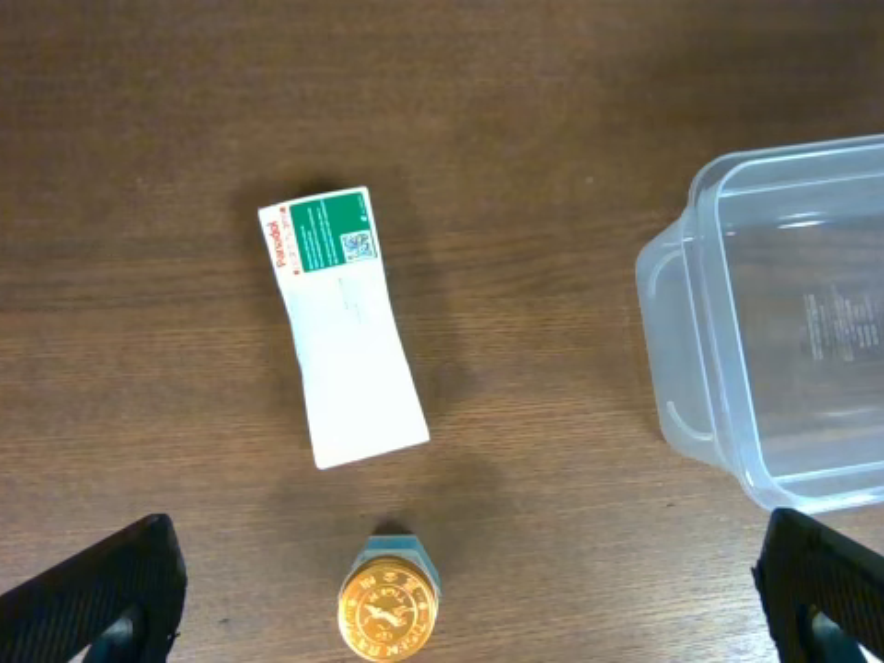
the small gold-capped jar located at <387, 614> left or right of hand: left
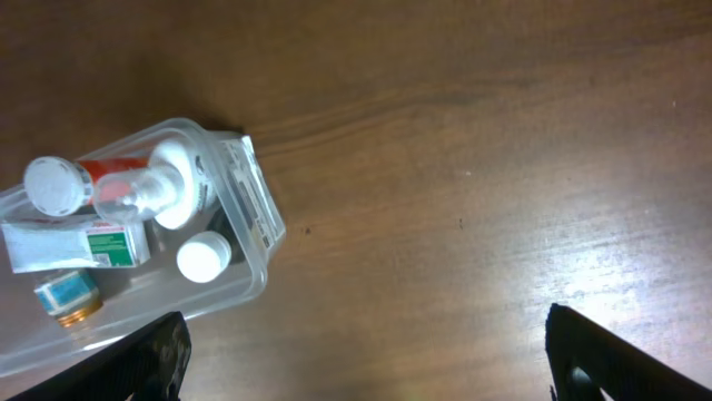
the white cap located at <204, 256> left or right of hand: left
